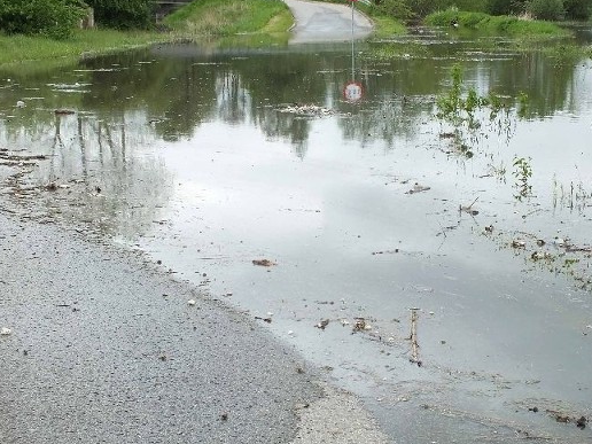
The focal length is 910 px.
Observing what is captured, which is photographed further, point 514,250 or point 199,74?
point 199,74

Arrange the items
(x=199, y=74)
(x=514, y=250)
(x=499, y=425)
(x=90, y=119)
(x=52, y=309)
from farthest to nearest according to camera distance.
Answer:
(x=199, y=74)
(x=90, y=119)
(x=514, y=250)
(x=52, y=309)
(x=499, y=425)

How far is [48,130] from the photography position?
14466 mm

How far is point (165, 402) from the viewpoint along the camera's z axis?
520 centimetres

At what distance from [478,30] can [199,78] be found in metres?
38.5

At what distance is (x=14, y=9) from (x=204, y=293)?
30.6 meters

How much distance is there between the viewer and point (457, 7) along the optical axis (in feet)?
238

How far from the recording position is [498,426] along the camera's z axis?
4959 millimetres

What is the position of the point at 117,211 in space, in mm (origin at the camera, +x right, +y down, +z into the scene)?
(-1827, -106, 9358)

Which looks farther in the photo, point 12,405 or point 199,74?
point 199,74

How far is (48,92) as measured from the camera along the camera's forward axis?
20138 millimetres

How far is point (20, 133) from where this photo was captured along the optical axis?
1406cm

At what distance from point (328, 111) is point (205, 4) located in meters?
52.9

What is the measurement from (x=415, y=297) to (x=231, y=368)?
73.9 inches

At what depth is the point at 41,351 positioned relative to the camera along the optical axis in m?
5.91

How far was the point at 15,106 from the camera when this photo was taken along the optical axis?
57.2 ft

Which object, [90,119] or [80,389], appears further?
[90,119]

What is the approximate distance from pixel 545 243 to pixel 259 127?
304 inches

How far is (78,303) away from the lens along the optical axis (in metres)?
6.79

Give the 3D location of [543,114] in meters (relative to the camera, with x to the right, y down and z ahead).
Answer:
(4.51, -1.97, 16.60)

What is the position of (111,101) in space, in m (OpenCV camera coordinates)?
(-3.73, -2.44, 18.52)

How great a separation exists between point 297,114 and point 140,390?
38.6 ft

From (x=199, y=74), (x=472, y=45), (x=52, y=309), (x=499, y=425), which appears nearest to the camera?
(x=499, y=425)
